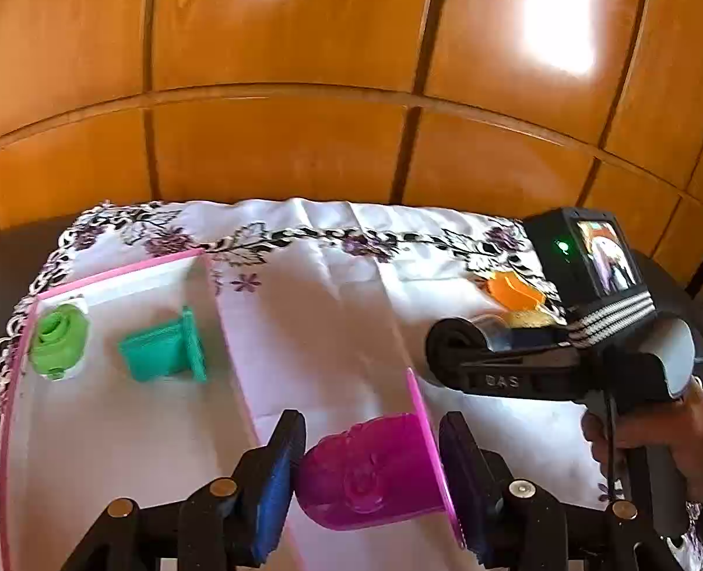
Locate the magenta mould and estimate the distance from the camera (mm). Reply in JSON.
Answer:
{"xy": [368, 472], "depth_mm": 86}

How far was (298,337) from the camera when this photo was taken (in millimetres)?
287

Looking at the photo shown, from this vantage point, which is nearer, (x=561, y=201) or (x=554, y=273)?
(x=554, y=273)

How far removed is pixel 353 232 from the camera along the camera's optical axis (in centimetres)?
43.2

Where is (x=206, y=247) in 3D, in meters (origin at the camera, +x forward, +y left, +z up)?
(0.375, 0.161, 0.045)

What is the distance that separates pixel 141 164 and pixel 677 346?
0.618m

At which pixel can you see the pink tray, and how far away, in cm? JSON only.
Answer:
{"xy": [100, 282], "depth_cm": 27.8}

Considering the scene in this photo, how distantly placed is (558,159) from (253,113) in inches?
20.20

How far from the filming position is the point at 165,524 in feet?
0.200

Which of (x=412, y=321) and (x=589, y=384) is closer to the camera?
(x=589, y=384)

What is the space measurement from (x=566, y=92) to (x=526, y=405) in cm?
52.5

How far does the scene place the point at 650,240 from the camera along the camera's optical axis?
692 millimetres

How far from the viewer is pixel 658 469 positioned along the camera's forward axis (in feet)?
0.412

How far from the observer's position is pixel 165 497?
0.166 metres

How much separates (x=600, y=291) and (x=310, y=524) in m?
0.200

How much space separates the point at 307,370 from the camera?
261 mm

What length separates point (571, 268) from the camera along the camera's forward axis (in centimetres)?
15.5

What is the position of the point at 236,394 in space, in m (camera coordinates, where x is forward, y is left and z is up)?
(0.229, 0.079, -0.073)

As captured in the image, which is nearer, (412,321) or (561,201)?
(412,321)
